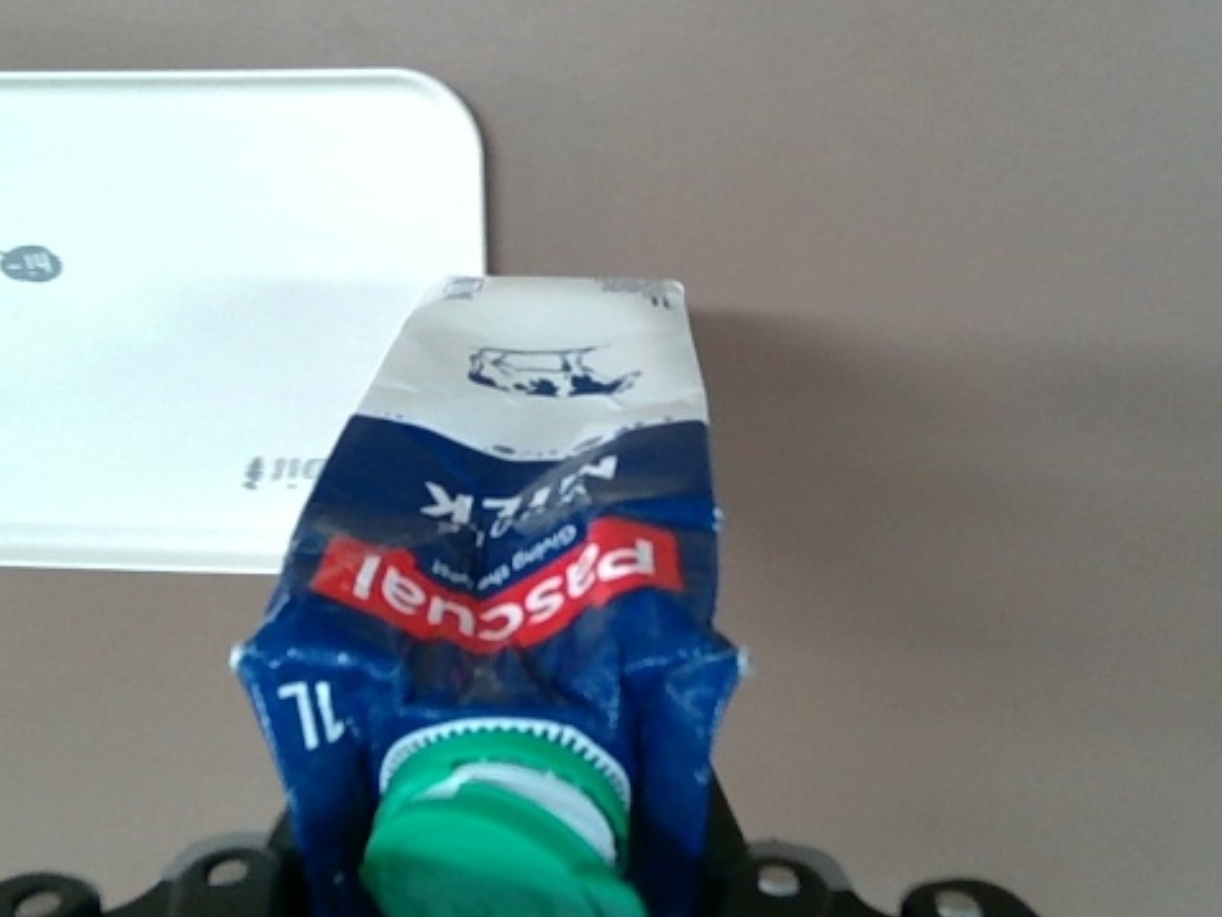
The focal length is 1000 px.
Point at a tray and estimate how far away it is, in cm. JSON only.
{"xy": [103, 303], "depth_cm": 44.1}
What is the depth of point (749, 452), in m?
0.443
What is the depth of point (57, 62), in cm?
41.1
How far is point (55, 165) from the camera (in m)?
0.423
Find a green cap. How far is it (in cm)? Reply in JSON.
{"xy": [500, 826], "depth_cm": 10.7}
